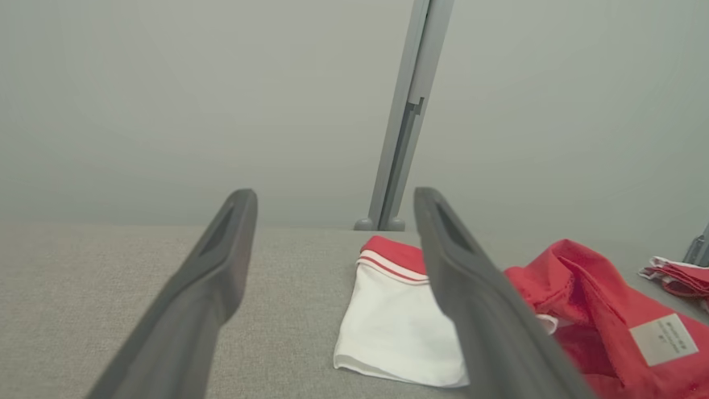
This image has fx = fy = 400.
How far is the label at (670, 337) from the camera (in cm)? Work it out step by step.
Actual size: about 3.1 cm
Edges: (640, 348), (687, 332)
Size in the image = sqrt((687 - 640)^2 + (348 - 332)^2) = 50 px
Distance from the camera = focal length * actual size / size in the image = 400 * 3.1 / 50 = 24.8 cm
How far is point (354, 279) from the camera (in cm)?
38.1
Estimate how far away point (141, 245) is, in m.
0.390
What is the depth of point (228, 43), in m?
0.631
